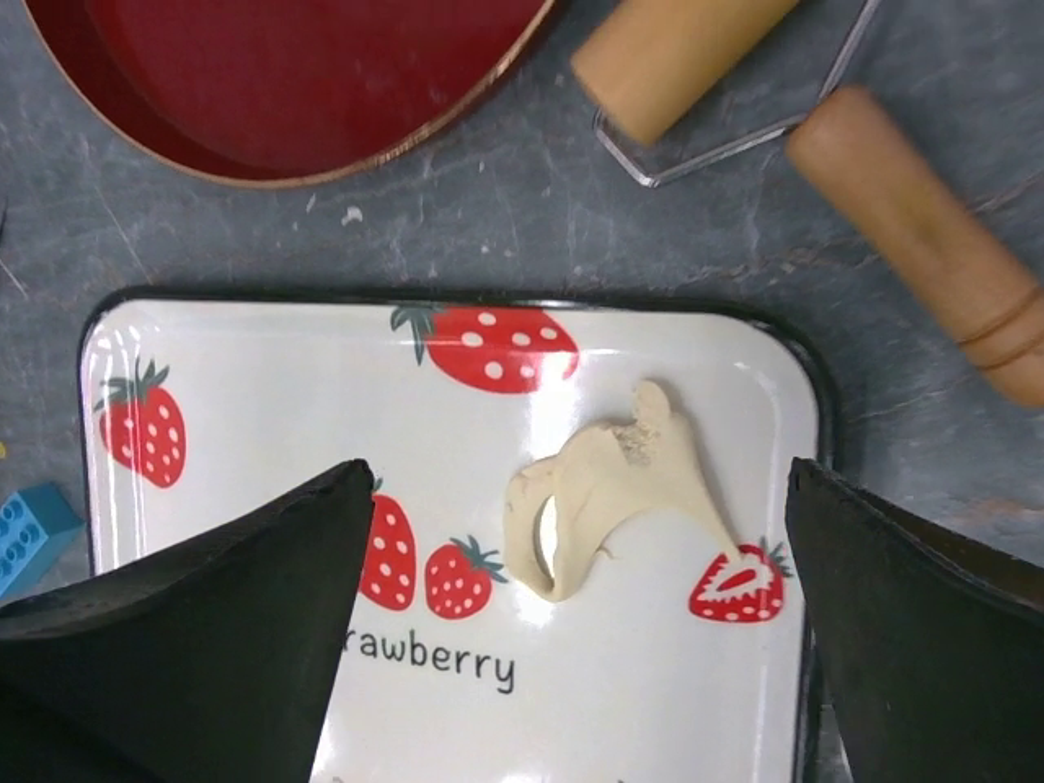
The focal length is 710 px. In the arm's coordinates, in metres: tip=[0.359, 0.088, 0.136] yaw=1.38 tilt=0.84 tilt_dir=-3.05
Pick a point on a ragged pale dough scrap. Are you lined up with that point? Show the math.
Ragged pale dough scrap: pixel (623, 472)
Where the gripper would land if lowered straight down: (677, 414)
Gap right in the picture ≈ -0.020 m
Gap up in the picture ≈ -0.022 m
Picture right, in the arm's axes = (cos(yaw), sin(yaw)) = (cos(1.38), sin(1.38)) = (0.190, 0.982)
Picture up, in the arm's axes = (-sin(yaw), cos(yaw)) = (-0.982, 0.190)
Move = gap right · picture right + gap up · picture up = -0.020 · (0.190, 0.982) + (-0.022) · (-0.982, 0.190) = (0.018, -0.024) m
Target = tip + move = (0.359, 0.088) + (0.018, -0.024) = (0.377, 0.064) m
Distance to move = √(0.018² + (-0.024)²) = 0.030 m
Lined up (within 0.02 m)? 0.030 ≥ 0.02, so no
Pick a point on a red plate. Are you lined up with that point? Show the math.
Red plate: pixel (278, 93)
Where the gripper would land if lowered straight down: (677, 414)
Gap right in the picture ≈ -0.176 m
Gap up in the picture ≈ 0.136 m
Picture right, in the arm's axes = (cos(yaw), sin(yaw)) = (cos(1.38), sin(1.38)) = (0.190, 0.982)
Picture up, in the arm's axes = (-sin(yaw), cos(yaw)) = (-0.982, 0.190)
Move = gap right · picture right + gap up · picture up = -0.176 · (0.190, 0.982) + 0.136 · (-0.982, 0.190) = (-0.167, -0.147) m
Target = tip + move = (0.359, 0.088) + (-0.167, -0.147) = (0.192, -0.059) m
Distance to move = √((-0.167)² + (-0.147)²) = 0.222 m
Lined up (within 0.02 m)? 0.222 ≥ 0.02, so no
